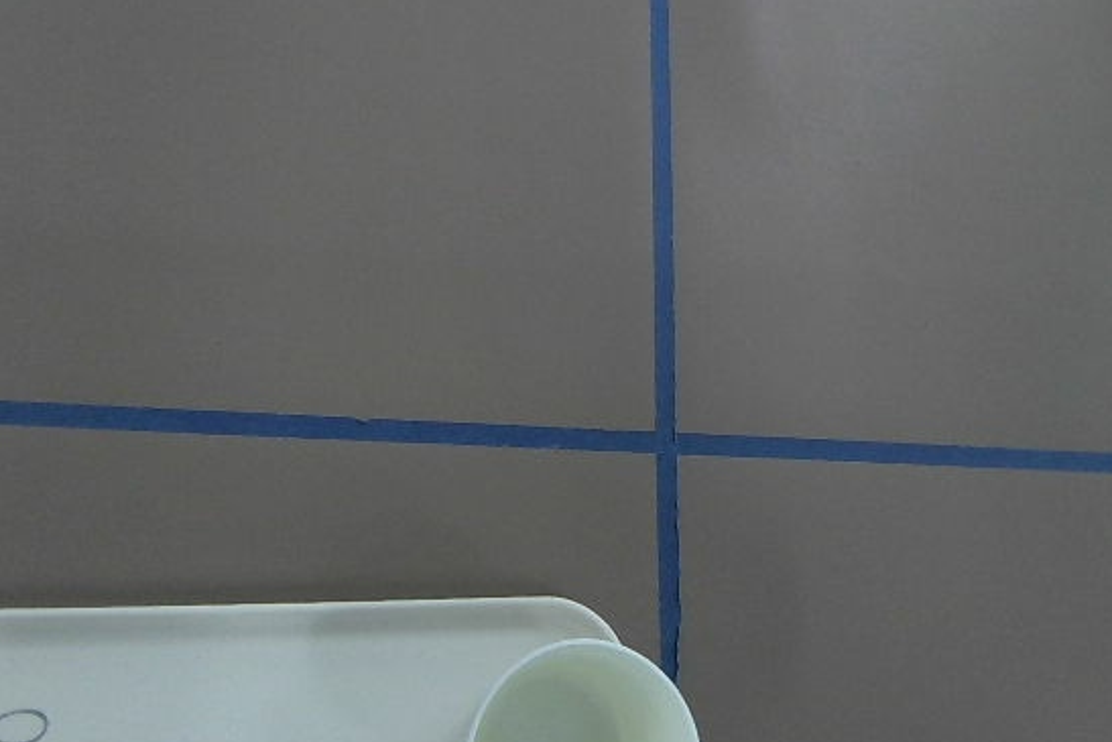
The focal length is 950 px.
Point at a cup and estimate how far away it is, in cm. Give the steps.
Location: (586, 724)
Edge pixels: (474, 722), (694, 722)
Span in the image = 694 - 474 = 220 px
Physical span ≈ 8.7 cm
Depth = focal length · physical span / span in the image = 950 · 8.7 / 220 = 37.6 cm
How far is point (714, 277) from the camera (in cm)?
45.4
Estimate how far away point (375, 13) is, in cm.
46.3
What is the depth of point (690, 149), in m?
0.474
